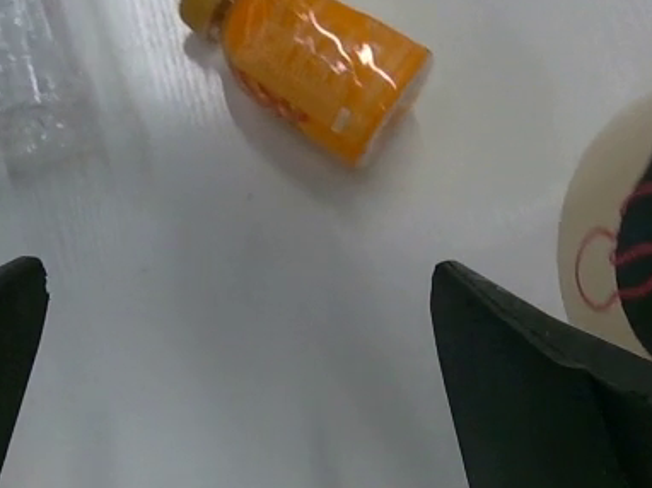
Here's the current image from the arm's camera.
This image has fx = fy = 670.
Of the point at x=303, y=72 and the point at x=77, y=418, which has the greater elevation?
The point at x=303, y=72.
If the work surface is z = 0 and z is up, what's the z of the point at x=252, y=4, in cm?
4.6 centimetres.
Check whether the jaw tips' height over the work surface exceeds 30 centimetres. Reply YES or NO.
NO.
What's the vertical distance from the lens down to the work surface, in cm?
32.3 centimetres.
